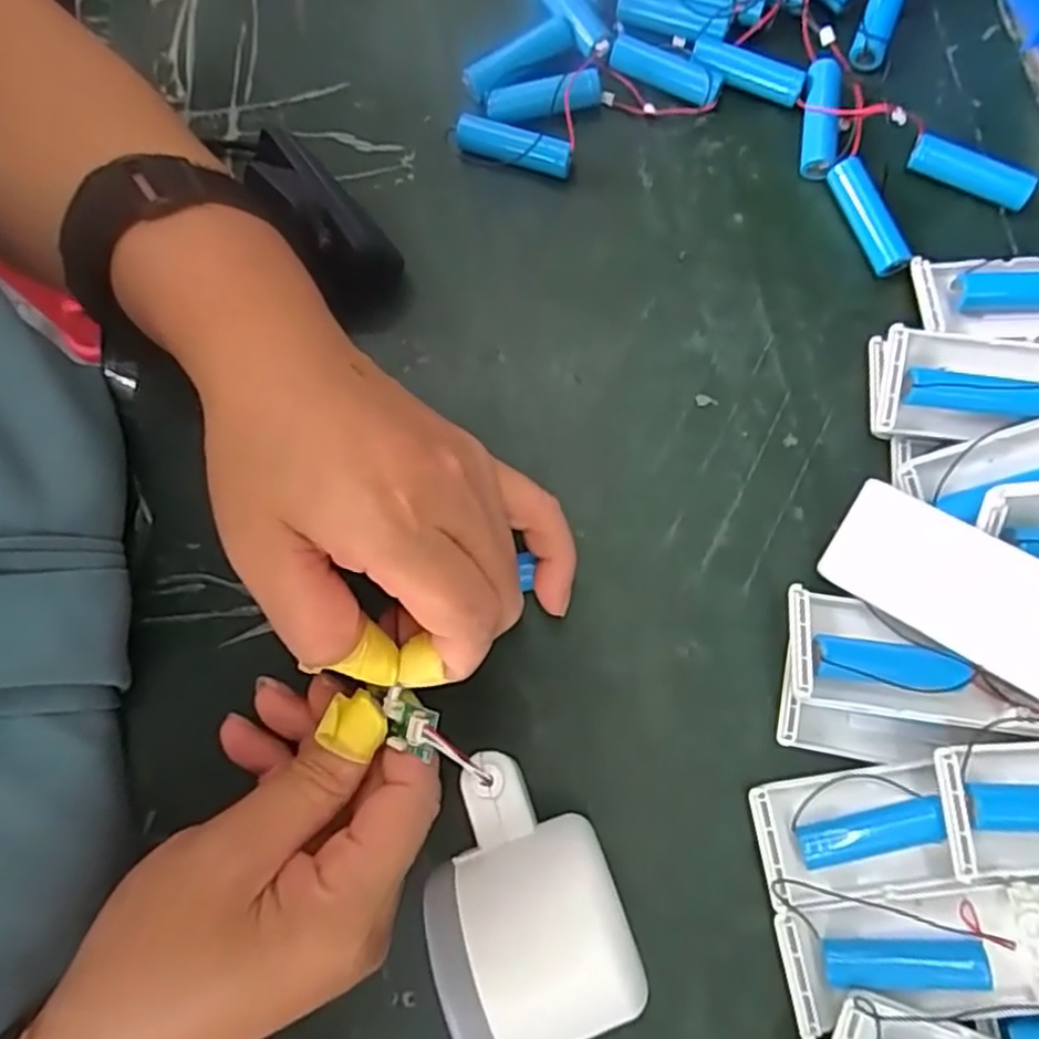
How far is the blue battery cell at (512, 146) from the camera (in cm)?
31.9
